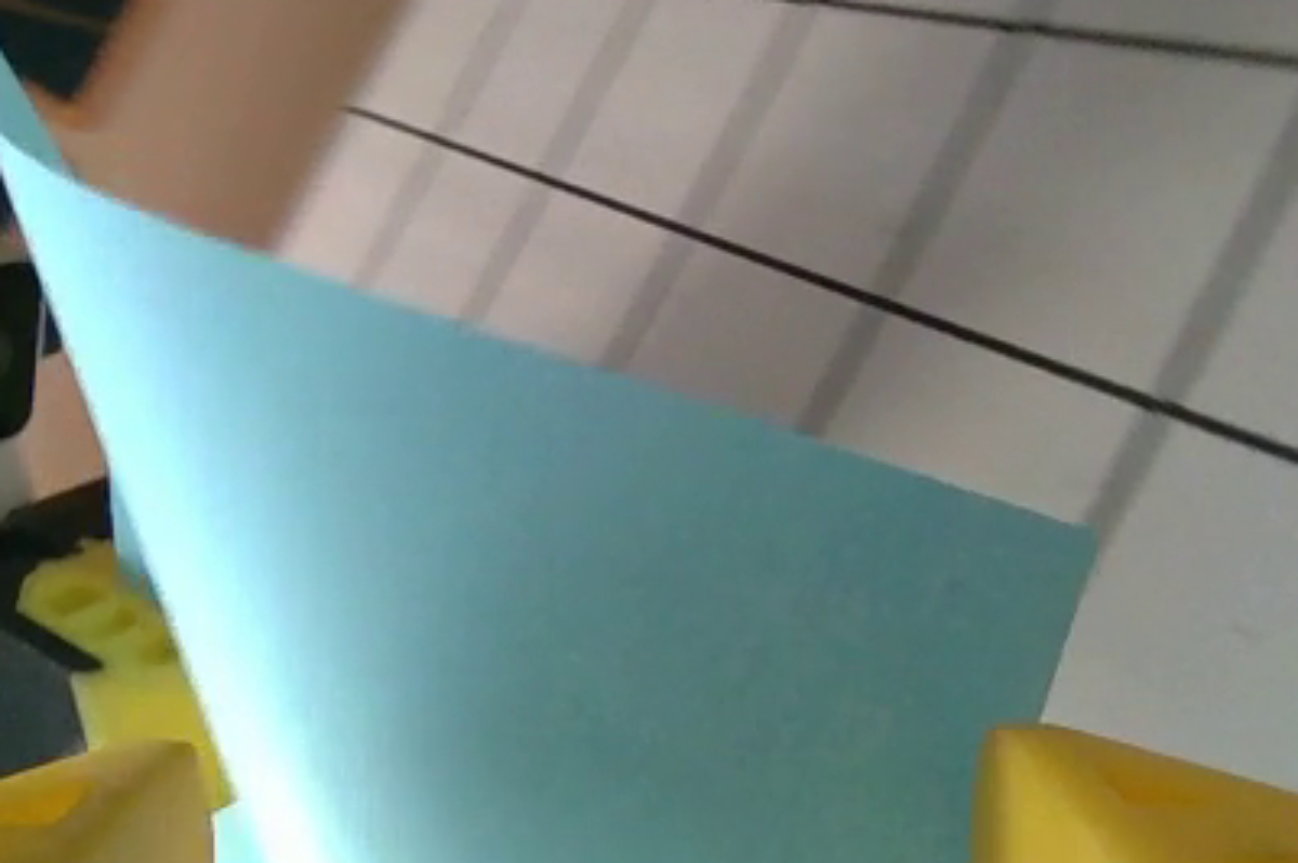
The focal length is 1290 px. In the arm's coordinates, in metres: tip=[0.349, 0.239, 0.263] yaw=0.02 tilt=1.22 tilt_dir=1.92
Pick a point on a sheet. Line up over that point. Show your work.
Sheet: at (592, 673)
Going straight down, the gripper lands at: (673, 829)
Error right in the image ≈ 0.000 m
Error up in the image ≈ 0.010 m
Image right, in the arm's axes = (cos(yaw), sin(yaw)) = (cos(0.02), sin(0.02)) = (1.000, 0.020)
Image up, in the arm's axes = (-sin(yaw), cos(yaw)) = (-0.020, 1.000)
Move = error right × image right + error up × image up = 0.000 × (1.000, 0.020) + 0.010 × (-0.020, 1.000) = (0.000, 0.010) m
New position = tip + move = (0.349, 0.239) + (0.000, 0.010) = (0.349, 0.249) m
Length of the move = √(0.000² + 0.010²) = 0.010 m
Lined up to begin with (within 0.02 m)? 0.010 < 0.02, so yes
